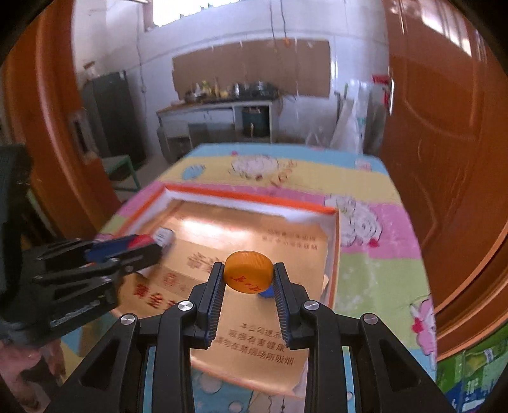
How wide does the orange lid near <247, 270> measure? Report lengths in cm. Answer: 2.8cm wide.
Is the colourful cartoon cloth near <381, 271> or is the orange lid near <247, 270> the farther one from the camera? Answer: The farther one is the colourful cartoon cloth.
